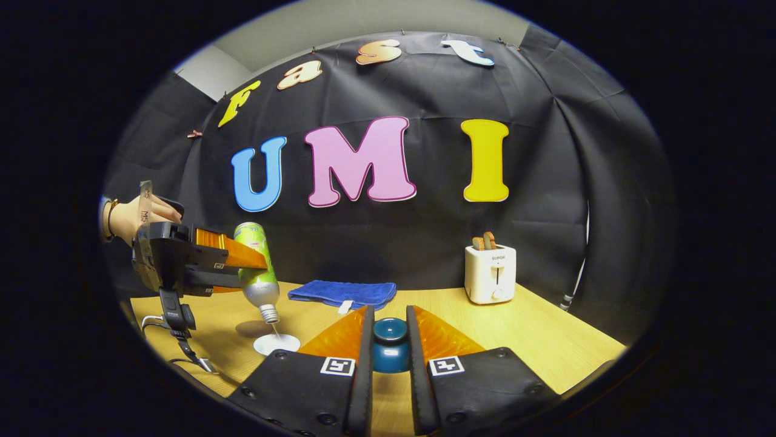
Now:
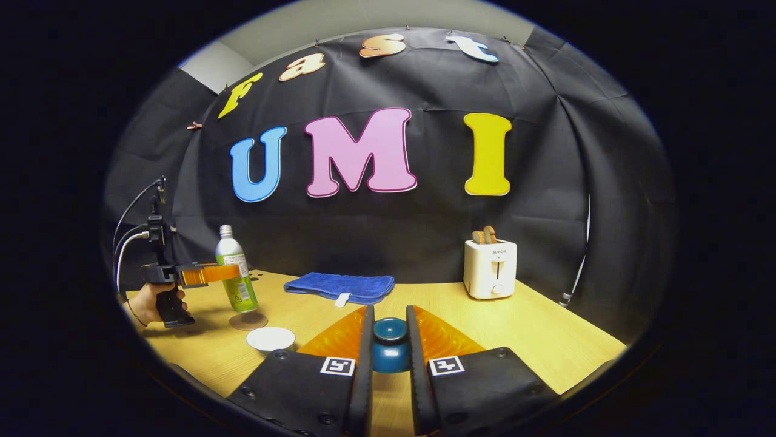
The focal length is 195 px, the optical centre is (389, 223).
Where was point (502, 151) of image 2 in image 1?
[500, 157]
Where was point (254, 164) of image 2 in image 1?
[255, 174]
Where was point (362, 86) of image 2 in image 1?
[359, 94]
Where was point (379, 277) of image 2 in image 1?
[381, 284]
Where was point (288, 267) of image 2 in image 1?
[292, 275]
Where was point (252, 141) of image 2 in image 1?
[253, 151]
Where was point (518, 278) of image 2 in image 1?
[518, 282]
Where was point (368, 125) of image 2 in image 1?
[367, 135]
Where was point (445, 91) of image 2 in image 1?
[442, 97]
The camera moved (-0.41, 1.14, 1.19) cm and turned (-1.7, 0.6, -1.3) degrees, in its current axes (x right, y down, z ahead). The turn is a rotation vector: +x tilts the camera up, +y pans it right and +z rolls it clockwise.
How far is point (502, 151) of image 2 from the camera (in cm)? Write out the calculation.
Match in image 1: (500, 157)
Lens distortion: too large to triangulate
Depth by eye ≈ 51.8 cm
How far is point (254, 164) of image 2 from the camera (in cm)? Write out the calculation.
Match in image 1: (255, 174)
Lens distortion: too large to triangulate
Depth by eye ≈ 68.8 cm
